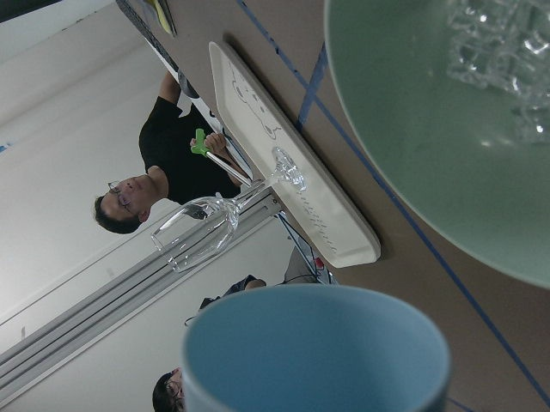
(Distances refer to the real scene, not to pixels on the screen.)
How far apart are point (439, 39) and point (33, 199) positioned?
2.953 meters

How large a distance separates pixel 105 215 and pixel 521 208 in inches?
66.18

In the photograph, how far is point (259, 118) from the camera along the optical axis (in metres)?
0.513

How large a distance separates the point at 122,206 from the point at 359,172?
4.748 feet

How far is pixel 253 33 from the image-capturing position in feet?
1.223

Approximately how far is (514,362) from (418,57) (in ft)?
0.918

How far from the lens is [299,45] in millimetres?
315

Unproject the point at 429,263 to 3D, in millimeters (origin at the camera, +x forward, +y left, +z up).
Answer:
(356, -137, -50)

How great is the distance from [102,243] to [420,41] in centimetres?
272.5

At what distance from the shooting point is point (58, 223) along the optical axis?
8.565ft

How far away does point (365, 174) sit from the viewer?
355 millimetres

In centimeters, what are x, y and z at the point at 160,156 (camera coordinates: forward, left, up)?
(173.7, 50.1, 22.5)

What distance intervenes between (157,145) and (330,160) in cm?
147.3

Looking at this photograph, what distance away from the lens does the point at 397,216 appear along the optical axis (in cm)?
35.3

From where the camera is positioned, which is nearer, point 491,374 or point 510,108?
point 510,108

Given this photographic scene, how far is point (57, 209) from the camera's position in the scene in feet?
8.615

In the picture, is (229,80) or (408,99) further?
(229,80)

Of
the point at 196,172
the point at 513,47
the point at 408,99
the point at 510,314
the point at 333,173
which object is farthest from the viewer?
the point at 196,172

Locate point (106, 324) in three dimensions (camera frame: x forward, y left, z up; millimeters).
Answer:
(660, 278, -193)

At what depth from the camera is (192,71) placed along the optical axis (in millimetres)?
697

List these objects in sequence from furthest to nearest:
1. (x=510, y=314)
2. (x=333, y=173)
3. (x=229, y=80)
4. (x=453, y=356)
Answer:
(x=229, y=80) > (x=453, y=356) > (x=333, y=173) > (x=510, y=314)

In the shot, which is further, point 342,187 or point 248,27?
point 342,187

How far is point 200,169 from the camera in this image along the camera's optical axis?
5.654ft
